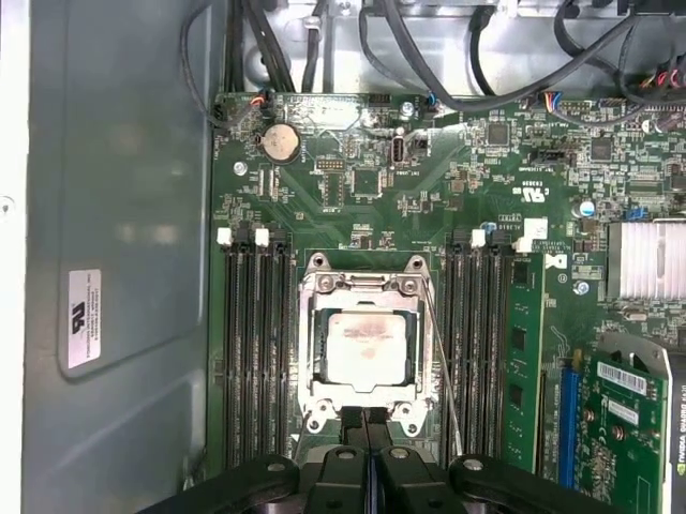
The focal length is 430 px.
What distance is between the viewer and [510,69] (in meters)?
0.251

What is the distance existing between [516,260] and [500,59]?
0.123 m

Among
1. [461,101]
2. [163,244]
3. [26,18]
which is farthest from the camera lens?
[461,101]

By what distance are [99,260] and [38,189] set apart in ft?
0.148

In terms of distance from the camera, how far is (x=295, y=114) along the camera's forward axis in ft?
0.795

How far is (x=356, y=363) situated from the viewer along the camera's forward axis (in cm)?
23.4

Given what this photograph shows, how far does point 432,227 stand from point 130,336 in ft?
0.529

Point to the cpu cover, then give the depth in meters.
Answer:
[360, 286], 0.236 meters

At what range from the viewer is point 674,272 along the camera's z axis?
22.8 cm

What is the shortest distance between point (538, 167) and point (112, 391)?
235 mm

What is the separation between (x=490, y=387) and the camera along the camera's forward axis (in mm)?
237

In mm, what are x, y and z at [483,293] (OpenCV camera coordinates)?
(80, 18, 236)

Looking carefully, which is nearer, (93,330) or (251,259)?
(93,330)

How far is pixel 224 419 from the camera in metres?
0.240

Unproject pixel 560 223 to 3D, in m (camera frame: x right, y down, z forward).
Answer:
(0.124, -0.022, 0.238)

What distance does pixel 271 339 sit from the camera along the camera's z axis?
24.2cm

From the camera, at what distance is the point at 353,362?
23.4 cm

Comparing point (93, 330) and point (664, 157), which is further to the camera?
point (664, 157)
